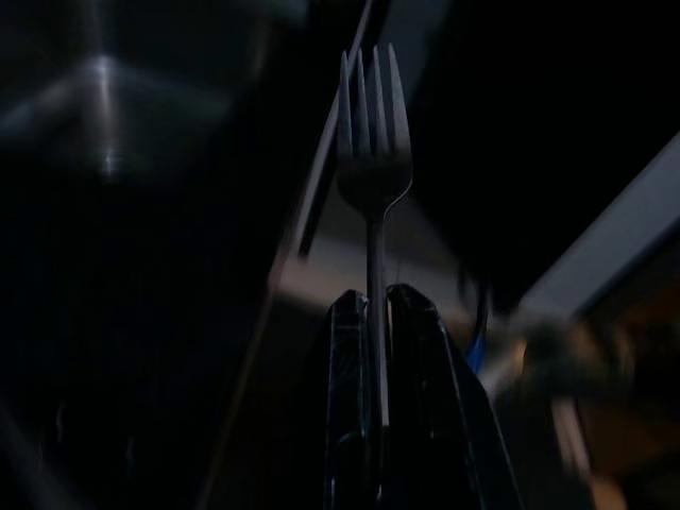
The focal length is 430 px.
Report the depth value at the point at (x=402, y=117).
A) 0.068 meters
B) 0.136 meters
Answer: B
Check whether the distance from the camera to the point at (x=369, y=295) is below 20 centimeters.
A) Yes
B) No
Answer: A
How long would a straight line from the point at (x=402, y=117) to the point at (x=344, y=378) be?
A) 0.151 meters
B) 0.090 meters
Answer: B
